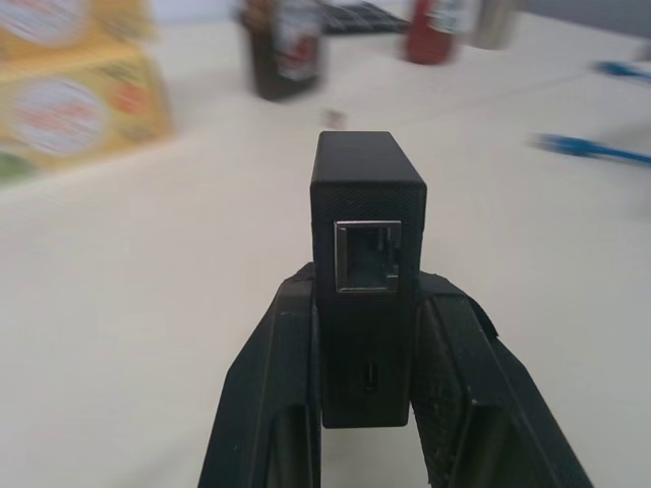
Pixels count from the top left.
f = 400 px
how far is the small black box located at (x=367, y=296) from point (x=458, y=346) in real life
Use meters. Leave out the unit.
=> 0.019
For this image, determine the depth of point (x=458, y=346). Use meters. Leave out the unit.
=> 0.065
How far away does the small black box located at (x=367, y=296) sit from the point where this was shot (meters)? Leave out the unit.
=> 0.076
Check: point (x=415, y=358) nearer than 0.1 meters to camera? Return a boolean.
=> true
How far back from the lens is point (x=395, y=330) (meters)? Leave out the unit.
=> 0.077
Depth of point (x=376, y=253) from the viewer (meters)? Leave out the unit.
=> 0.074
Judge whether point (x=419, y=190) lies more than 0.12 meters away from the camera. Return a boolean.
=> false
